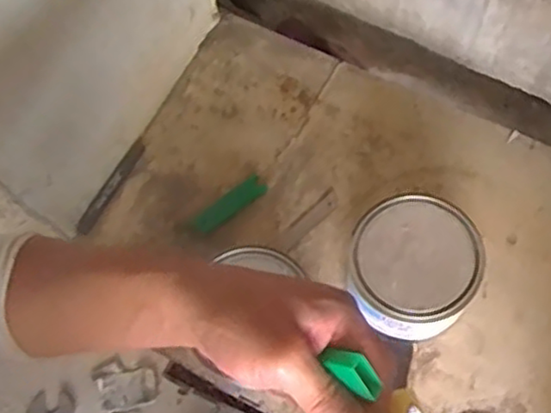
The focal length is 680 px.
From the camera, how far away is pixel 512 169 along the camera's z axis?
79.8 centimetres

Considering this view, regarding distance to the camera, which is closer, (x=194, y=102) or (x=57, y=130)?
(x=57, y=130)

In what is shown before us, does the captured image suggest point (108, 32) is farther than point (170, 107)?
No

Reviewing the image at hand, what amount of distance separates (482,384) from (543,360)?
0.232 feet

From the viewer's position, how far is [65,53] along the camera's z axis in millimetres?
636

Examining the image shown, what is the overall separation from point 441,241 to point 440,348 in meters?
0.128

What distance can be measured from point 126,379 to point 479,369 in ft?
2.877

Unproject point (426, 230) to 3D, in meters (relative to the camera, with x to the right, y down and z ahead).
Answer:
(0.153, 0.024, 0.683)

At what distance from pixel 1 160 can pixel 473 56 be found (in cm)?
53.7

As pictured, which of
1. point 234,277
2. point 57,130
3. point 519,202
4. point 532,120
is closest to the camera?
point 234,277

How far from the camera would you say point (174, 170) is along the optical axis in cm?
81.5

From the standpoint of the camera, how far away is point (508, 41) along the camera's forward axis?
2.486 ft

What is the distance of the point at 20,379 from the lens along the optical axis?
140.0 cm

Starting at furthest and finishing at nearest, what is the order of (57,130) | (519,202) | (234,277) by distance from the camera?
(519,202) → (57,130) → (234,277)

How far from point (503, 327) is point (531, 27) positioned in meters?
0.325

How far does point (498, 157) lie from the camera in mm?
804

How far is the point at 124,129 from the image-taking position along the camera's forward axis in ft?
2.555

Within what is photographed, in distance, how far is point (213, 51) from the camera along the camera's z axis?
2.897 feet

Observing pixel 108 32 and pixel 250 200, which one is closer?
pixel 108 32

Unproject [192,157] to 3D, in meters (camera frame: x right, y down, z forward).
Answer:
(-0.101, -0.060, 0.823)

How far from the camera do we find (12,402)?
4.550 feet

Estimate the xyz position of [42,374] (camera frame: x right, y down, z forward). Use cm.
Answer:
(-47.8, 34.5, 140.0)

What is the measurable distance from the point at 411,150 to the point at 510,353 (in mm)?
258
